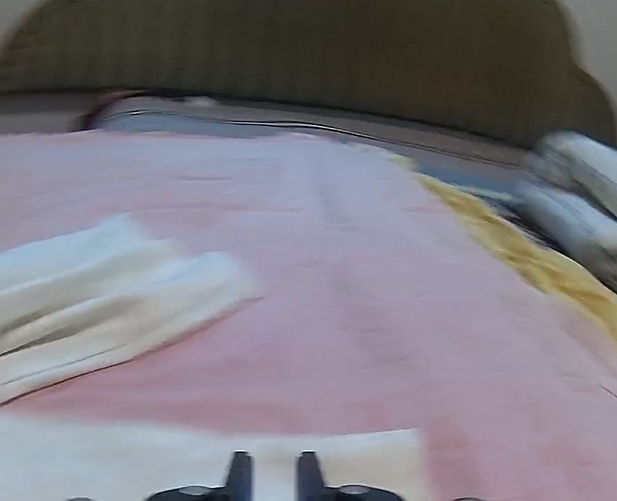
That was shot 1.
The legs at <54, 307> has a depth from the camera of 241 mm.
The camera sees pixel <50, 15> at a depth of 1243 mm.
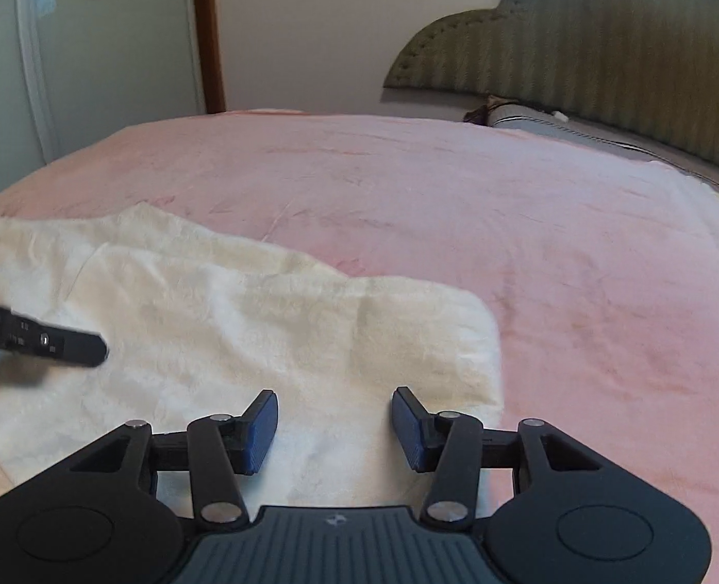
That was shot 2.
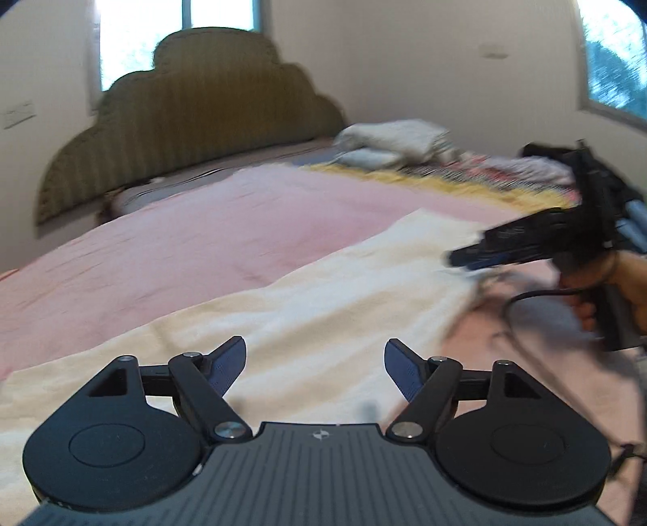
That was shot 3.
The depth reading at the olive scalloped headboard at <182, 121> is 1307 mm.
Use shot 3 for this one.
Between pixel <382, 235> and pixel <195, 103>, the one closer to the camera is pixel <382, 235>.
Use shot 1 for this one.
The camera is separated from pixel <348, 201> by 460 mm.
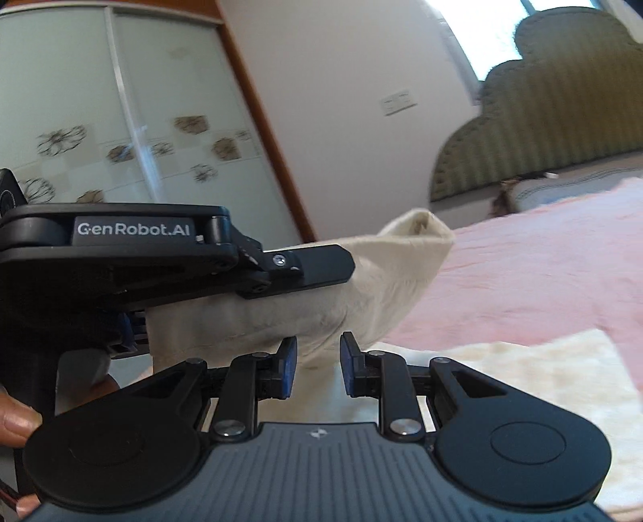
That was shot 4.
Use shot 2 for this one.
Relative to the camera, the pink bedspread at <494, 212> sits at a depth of 291 mm.
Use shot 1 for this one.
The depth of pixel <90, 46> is 1298 mm.
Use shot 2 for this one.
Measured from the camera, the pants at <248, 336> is 174 mm away.
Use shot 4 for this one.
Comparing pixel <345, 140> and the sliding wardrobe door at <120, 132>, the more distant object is pixel <345, 140>.
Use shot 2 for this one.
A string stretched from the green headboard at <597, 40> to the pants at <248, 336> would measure 1503 mm.
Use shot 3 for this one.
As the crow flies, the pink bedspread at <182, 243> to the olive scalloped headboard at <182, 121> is 1281 mm.
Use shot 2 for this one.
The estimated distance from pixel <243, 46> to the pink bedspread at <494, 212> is 1616 mm.
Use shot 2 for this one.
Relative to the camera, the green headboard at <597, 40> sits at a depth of 950 mm.
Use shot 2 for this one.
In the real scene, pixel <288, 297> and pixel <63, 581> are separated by 166 mm, point to point.
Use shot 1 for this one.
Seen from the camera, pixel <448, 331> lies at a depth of 285 mm.
